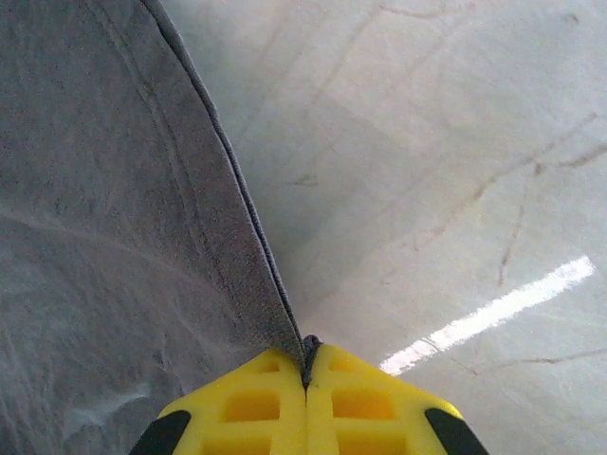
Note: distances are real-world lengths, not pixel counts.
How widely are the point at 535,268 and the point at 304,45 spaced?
0.363 ft

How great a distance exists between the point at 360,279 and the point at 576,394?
86mm

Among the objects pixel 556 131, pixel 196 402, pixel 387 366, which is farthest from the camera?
pixel 387 366

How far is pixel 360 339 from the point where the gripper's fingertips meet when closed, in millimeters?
81

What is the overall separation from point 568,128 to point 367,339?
0.110m

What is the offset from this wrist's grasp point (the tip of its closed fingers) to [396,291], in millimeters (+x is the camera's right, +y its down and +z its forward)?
(38, -10, 58)

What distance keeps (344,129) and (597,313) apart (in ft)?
0.341

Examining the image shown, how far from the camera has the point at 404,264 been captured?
0.145 m

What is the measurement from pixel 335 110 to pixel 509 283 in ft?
0.286

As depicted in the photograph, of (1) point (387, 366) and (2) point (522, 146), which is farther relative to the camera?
(1) point (387, 366)

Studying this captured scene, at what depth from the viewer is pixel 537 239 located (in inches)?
4.73

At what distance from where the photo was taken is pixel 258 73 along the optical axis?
144mm

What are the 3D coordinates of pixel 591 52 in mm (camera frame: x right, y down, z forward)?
(78, -47, 98)

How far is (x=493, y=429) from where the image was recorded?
0.502 feet

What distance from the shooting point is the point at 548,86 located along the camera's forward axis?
10.5cm

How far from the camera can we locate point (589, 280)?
0.386 ft

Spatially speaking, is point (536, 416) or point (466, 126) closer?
point (466, 126)

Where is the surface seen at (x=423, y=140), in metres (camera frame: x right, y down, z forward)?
(0.042, -0.030, 0.125)

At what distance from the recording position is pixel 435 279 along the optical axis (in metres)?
0.141

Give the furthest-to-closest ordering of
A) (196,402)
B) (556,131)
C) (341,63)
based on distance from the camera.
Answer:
(341,63)
(556,131)
(196,402)

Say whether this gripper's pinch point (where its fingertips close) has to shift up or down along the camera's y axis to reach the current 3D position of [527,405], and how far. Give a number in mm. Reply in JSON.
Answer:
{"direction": "down", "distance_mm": 33}

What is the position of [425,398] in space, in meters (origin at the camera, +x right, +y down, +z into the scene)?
(0.022, 0.030, 0.065)

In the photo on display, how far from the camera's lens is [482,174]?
0.121 metres

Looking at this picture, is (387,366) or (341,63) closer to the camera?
(341,63)

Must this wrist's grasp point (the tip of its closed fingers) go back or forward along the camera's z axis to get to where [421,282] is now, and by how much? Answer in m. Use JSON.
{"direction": "forward", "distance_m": 0.052}

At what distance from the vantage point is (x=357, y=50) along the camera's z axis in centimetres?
12.5

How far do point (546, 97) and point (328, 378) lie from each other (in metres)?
0.099
